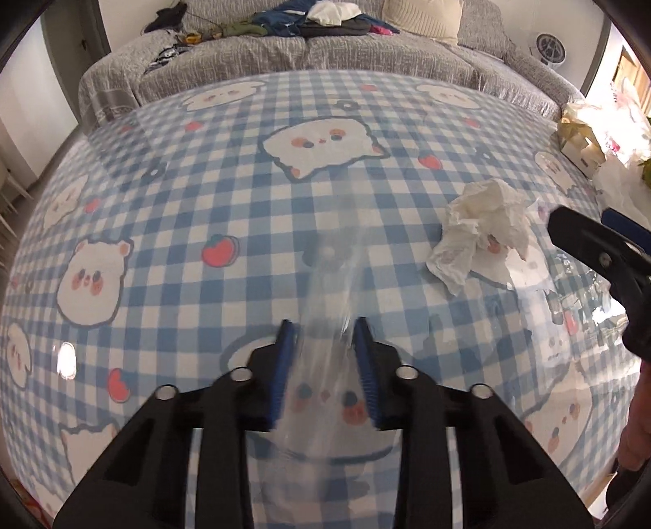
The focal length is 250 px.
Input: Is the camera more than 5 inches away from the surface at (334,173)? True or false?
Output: true
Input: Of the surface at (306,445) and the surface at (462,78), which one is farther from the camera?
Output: the surface at (462,78)
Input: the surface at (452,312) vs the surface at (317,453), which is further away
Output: the surface at (452,312)
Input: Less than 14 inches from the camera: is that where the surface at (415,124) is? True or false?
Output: true
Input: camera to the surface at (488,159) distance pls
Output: 8.4 inches
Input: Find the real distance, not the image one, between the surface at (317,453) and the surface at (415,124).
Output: 11.7 inches
